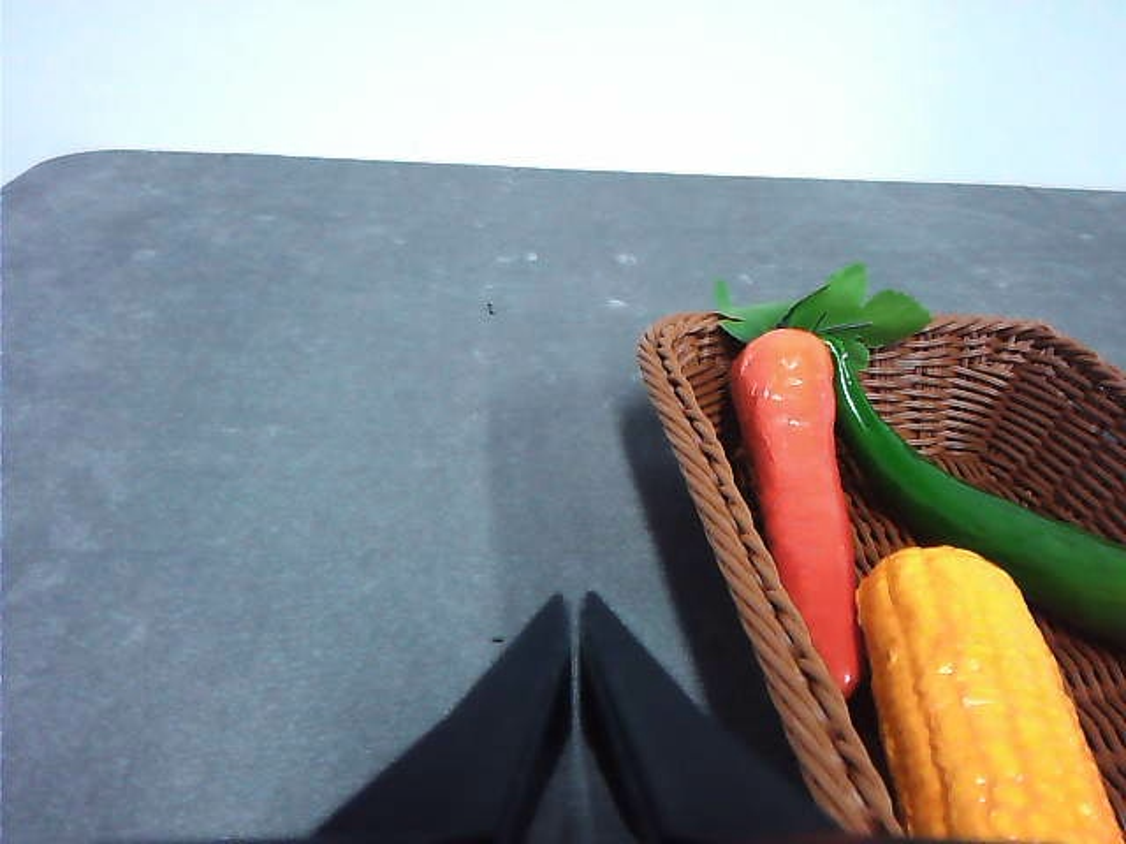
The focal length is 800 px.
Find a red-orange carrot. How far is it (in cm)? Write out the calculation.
Location: (783, 394)
Endpoints: (763, 516), (847, 507)
Apparent size = sqrt((847 - 763)^2 + (516 - 507)^2) = 84 px
Actual size: about 2.9 cm
Depth = focal length * actual size / apparent size = 800 * 2.9 / 84 = 27.6 cm
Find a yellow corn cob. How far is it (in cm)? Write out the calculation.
Location: (991, 760)
Endpoints: (881, 739), (1062, 679)
Apparent size = sqrt((1062 - 881)^2 + (739 - 679)^2) = 191 px
Actual size: about 4.7 cm
Depth = focal length * actual size / apparent size = 800 * 4.7 / 191 = 19.7 cm
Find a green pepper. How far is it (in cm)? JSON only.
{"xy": [1068, 570], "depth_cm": 26.3}
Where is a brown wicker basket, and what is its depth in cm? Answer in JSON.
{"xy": [1007, 403], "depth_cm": 35.8}
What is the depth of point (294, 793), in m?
0.220
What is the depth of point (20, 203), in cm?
56.3
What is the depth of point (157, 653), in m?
0.254
